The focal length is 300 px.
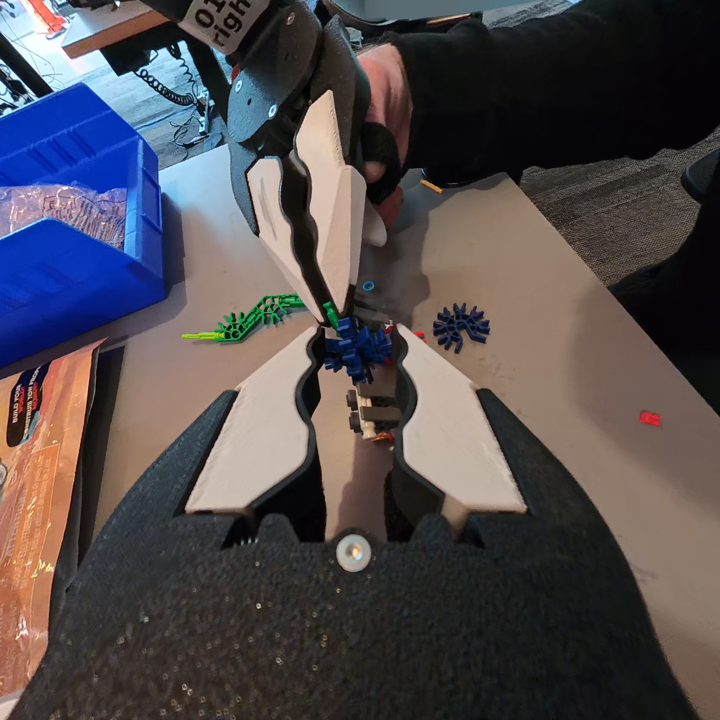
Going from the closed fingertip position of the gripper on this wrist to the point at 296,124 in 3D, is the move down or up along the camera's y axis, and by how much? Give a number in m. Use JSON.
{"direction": "up", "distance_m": 0.110}

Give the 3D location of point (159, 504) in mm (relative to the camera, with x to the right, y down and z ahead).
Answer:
(-41, 30, 62)

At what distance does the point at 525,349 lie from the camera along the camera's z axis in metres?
0.203

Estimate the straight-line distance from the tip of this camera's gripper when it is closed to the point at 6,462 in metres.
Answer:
0.297

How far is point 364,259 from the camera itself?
0.866 feet

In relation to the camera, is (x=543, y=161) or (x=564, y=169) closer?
(x=543, y=161)

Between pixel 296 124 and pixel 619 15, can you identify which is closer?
pixel 296 124

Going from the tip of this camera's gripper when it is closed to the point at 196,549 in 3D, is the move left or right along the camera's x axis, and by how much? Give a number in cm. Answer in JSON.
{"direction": "left", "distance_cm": 3.0}

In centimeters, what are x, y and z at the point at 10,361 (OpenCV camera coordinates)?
(-33.9, 0.2, 29.3)

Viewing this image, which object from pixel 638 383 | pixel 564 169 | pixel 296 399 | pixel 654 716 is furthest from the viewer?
pixel 564 169

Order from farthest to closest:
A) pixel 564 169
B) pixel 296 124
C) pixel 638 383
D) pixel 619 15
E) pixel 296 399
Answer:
pixel 564 169, pixel 619 15, pixel 638 383, pixel 296 124, pixel 296 399

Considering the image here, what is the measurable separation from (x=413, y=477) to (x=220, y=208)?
1.212 ft

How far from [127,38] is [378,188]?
4.877ft

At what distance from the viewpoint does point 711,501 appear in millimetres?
152

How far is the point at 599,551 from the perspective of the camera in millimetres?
55

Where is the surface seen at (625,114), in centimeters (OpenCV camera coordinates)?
(21.2, -19.6, 24.1)

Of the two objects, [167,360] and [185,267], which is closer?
[167,360]

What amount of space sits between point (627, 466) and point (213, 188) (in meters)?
0.451

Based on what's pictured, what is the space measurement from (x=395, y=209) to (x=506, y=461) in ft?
0.683

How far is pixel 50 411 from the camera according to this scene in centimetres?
23.2

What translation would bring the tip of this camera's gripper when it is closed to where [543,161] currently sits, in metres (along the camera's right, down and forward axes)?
(0.166, -0.164, 0.121)

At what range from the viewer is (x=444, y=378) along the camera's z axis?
9.8 centimetres

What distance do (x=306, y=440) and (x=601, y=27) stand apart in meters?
0.346

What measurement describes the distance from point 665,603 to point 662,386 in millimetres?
110

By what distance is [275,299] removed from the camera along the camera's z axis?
263 millimetres

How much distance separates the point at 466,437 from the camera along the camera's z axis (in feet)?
0.255

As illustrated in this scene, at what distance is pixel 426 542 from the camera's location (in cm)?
5.6
